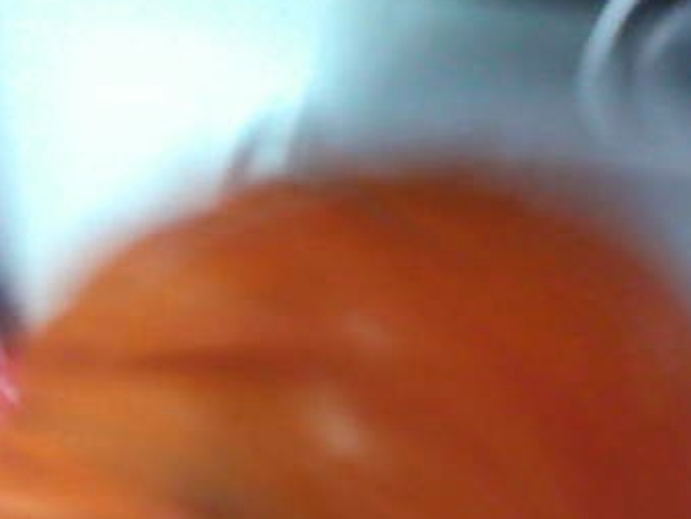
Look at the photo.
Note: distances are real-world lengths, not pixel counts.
Q1. Please determine how far apart pixel (499, 165) and pixel (113, 185) are. Round it. Answer in a sentence.
A1. My estimate is 7 cm.

Q2. How far is pixel (655, 243) from me, looking through this camera? Round it. Answer in a sentence.
A2. It's 12 cm away.

Q3. From the camera's point of view, which is nearer: pixel (620, 128) or pixel (263, 81)? Answer in a sentence.
A3. Pixel (620, 128) is closer.

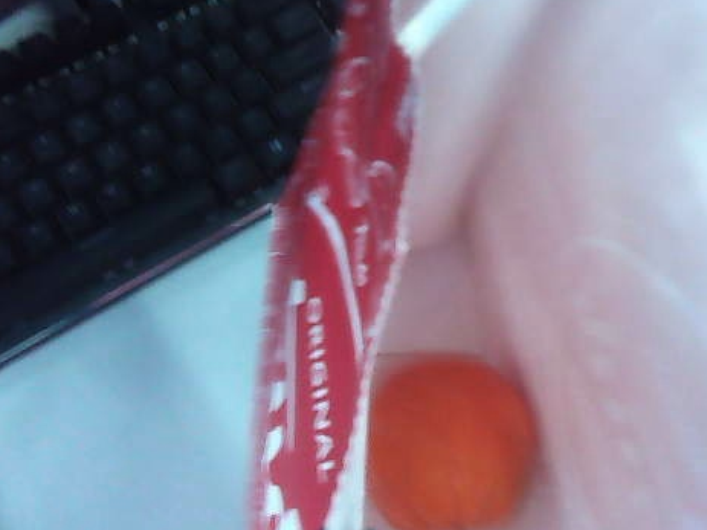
Q4. Please determine how far apart pixel (235, 509) and pixel (242, 190) are. Round it. Answer in a sentence.
A4. My estimate is 16 cm.

Q5. How far is pixel (45, 268) from me, looking through this camera? Round it. Answer in a sentence.
A5. It's 35 cm away.

